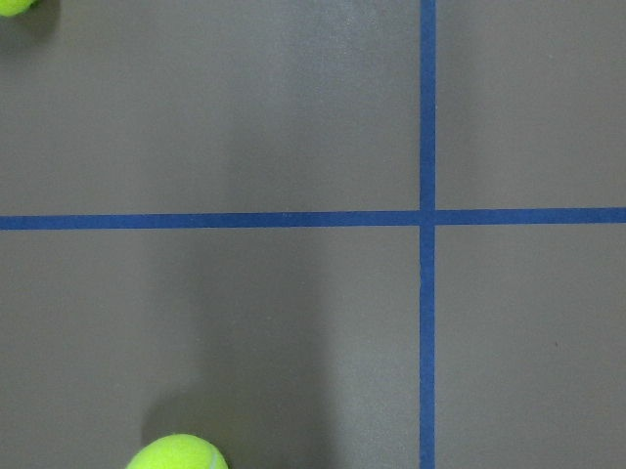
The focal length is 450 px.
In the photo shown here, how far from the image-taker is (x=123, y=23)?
0.315 m

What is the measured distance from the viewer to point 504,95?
293 mm

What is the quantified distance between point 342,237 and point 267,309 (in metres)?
0.072

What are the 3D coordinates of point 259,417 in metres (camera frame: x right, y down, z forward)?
(-0.038, 0.131, 0.318)

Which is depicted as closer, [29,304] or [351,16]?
[351,16]

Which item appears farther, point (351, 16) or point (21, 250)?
point (21, 250)

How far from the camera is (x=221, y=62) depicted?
31.0cm

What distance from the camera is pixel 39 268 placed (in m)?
0.329

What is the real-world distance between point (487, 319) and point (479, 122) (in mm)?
131

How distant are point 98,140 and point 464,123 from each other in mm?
253

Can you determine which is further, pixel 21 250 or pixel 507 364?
pixel 21 250

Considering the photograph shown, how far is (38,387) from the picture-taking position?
0.332m

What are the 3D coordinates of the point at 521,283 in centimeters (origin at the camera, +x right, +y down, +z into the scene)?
(13.7, 3.4, 29.7)

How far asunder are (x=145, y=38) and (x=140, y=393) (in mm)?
252

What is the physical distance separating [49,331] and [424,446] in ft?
0.918

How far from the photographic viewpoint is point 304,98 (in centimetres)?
30.6

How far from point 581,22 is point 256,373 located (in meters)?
0.316

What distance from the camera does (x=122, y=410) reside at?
1.074 ft

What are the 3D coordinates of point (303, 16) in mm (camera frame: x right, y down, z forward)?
(-6, -146, 304)

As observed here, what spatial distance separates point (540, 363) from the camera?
29.8 centimetres

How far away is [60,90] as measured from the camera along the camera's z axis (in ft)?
1.056
